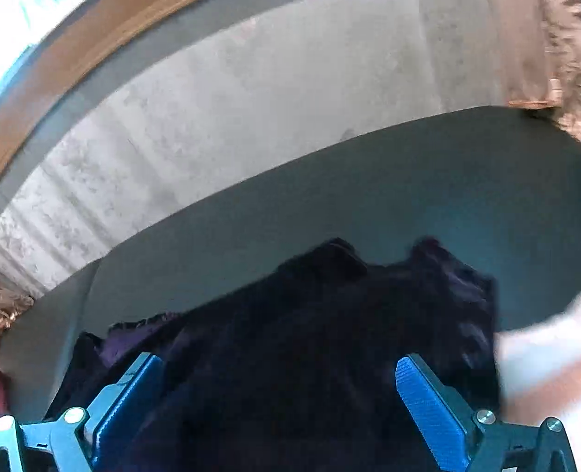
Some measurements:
What's the range from the camera to the spot at pixel (x=95, y=296), in inches?
approx. 16.4 in

Is the spot at pixel (x=53, y=281) more in the foreground than the spot at pixel (x=102, y=269)? Write 1 for yes and 0 for no.
0

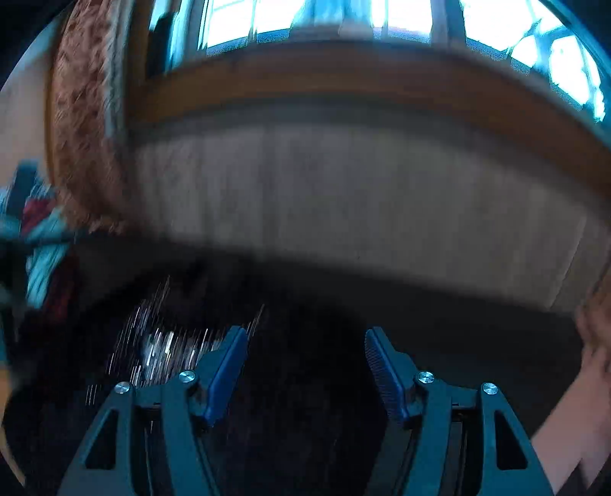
What's the range from the camera to the spot at pixel (x=443, y=245), in inches?
approx. 14.9 in

Is the spot at pixel (x=477, y=407) more in the foreground than the spot at pixel (x=224, y=175)? Write 1 for yes and 0 for no.
1

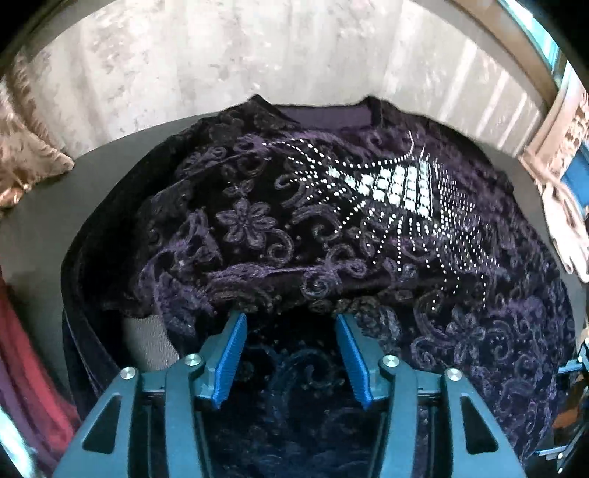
What's the range from the camera to the spot at pixel (x=350, y=323), in inches?
approx. 4.1 in

Is the spot at pixel (x=312, y=220) more in the foreground than the spot at pixel (x=282, y=378)? Write 1 for yes and 0 for no.
0

